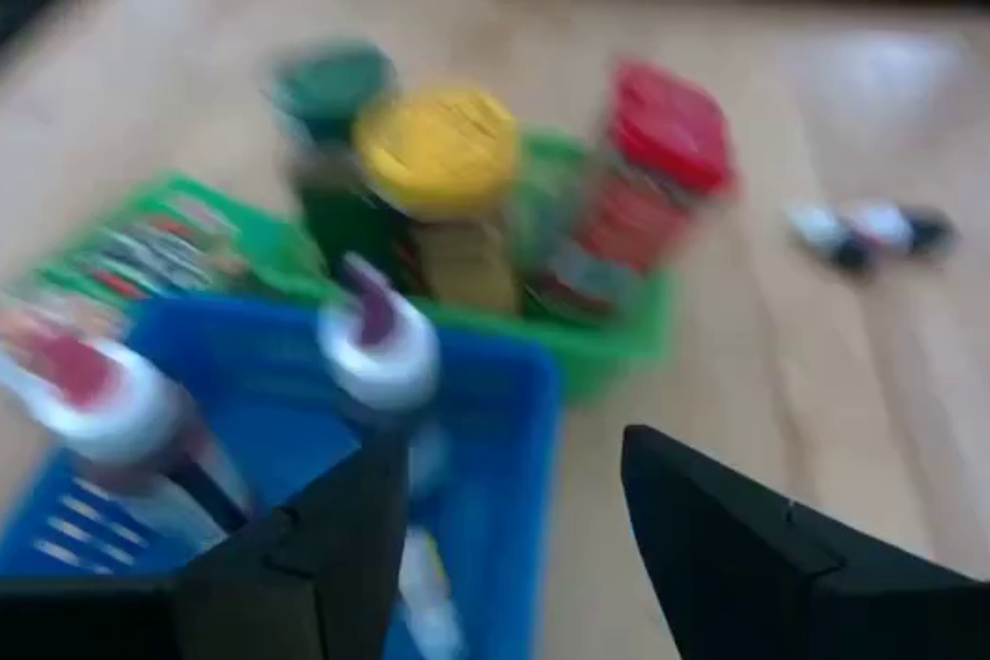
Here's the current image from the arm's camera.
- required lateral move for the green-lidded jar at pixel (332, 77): Left.
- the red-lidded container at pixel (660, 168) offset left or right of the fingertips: 0.056 metres right.
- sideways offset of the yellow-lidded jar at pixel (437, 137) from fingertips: 0.016 metres left.
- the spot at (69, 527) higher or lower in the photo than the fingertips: Lower.
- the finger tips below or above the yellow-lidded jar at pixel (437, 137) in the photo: Below.
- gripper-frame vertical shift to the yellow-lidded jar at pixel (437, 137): 0.051 metres up.
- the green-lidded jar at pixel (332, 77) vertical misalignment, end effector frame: 0.070 metres up.
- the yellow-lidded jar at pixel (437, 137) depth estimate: 0.184 metres.
